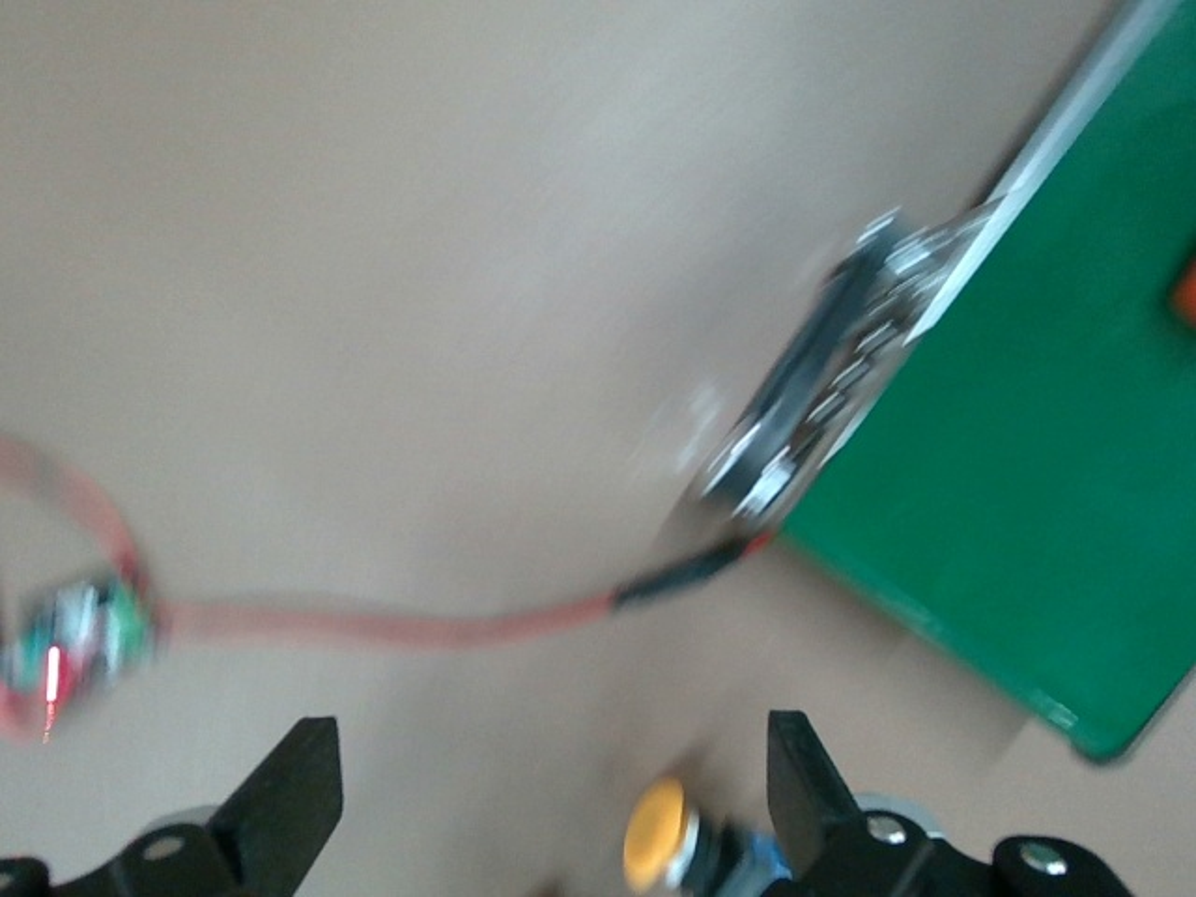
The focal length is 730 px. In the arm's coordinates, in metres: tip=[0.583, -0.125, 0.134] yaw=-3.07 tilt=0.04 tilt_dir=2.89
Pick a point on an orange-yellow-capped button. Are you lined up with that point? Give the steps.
Orange-yellow-capped button: pixel (677, 838)
Where the gripper would land: (568, 570)
Offset right in the image ~ 0.041 m
Offset up in the image ~ -0.104 m
Image right, in the arm's axes = (cos(yaw), sin(yaw)) = (cos(-3.07), sin(-3.07)) = (-0.997, -0.072)
Image up, in the arm's axes = (-sin(yaw), cos(yaw)) = (0.072, -0.997)
Move = offset right * image right + offset up * image up = 0.041 * (-0.997, -0.072) + (-0.104) * (0.072, -0.997) = (-0.048, 0.101) m
Goal = tip + move = (0.583, -0.125) + (-0.048, 0.101) = (0.535, -0.024) m
Length of the move = sqrt((-0.048)**2 + 0.101**2) = 0.112 m
Lined up (within 0.02 m)? 0.112 >= 0.02, so no
